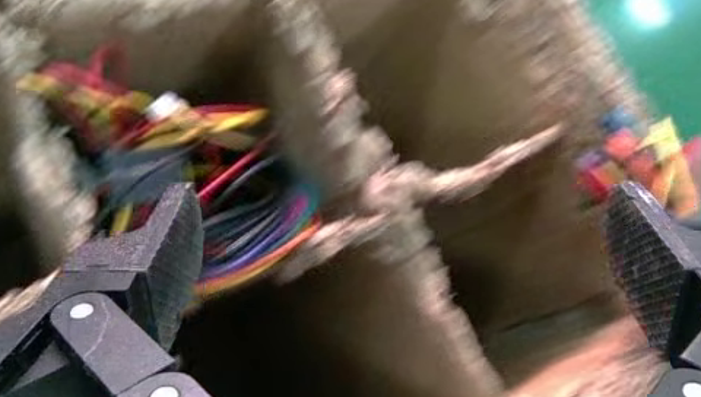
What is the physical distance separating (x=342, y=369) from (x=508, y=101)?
0.423 feet

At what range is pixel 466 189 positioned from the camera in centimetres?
22.7

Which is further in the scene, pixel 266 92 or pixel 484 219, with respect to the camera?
pixel 484 219

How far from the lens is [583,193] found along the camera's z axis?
24.8 centimetres

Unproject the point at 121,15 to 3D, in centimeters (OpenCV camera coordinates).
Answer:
(-6.7, -5.4, 18.5)

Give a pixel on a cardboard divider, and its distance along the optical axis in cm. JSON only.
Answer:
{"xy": [349, 146], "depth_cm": 20.7}

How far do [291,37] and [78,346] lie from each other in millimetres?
139

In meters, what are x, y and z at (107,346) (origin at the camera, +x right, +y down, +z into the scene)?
(-0.034, 0.021, 0.091)

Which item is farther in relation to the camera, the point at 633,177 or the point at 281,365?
the point at 281,365

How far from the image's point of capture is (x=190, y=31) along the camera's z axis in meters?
0.20

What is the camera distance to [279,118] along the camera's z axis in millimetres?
229

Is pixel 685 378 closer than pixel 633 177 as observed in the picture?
Yes

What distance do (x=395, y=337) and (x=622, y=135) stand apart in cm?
10.1

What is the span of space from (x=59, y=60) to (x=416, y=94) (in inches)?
6.46

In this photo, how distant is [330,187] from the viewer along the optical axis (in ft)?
0.72

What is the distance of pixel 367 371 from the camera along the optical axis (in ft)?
0.79

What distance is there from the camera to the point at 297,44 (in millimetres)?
207

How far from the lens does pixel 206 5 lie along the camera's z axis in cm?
19.8
